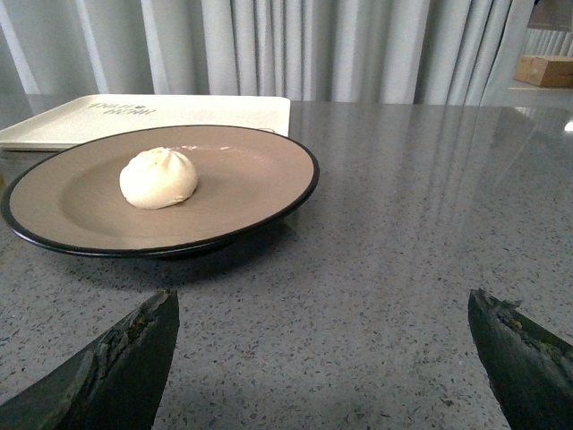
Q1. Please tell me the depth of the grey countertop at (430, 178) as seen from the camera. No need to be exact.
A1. around 376 millimeters

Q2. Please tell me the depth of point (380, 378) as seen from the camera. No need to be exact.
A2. around 171 millimeters

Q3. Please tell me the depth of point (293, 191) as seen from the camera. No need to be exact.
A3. around 251 millimeters

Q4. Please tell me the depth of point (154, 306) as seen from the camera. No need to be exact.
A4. around 88 millimeters

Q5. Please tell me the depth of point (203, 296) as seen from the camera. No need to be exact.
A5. around 219 millimeters

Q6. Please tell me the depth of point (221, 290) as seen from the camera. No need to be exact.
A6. around 223 millimeters

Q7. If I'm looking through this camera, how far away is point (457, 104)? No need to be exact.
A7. around 662 millimeters

